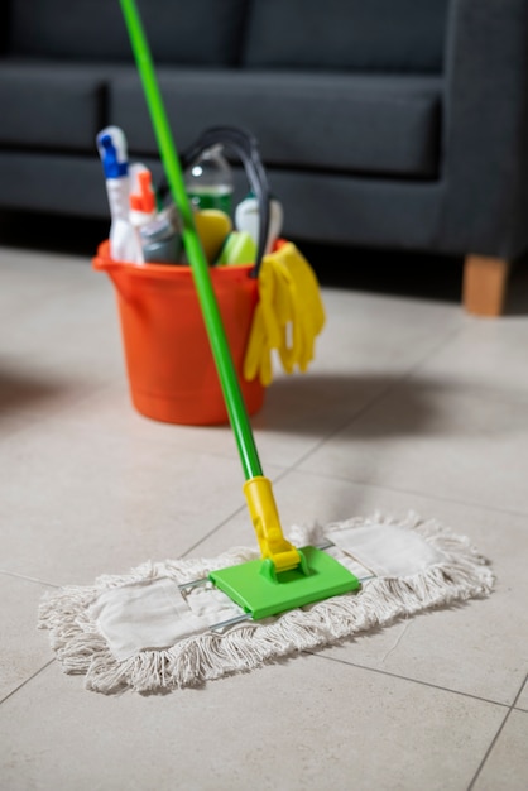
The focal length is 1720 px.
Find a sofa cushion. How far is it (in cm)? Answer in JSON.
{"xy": [298, 118], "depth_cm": 339.7}
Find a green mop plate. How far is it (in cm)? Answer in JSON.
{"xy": [284, 584], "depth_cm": 218.4}
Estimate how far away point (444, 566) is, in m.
2.231
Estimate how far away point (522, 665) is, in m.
2.079
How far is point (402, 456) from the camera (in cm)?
261.7
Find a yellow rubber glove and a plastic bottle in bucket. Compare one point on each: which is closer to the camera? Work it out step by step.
Yellow rubber glove: at (284, 315), depth: about 268.1 cm
Plastic bottle in bucket: at (211, 181), depth: about 296.0 cm
Compare the depths: 268.1 < 296.0
Closer to the camera: yellow rubber glove
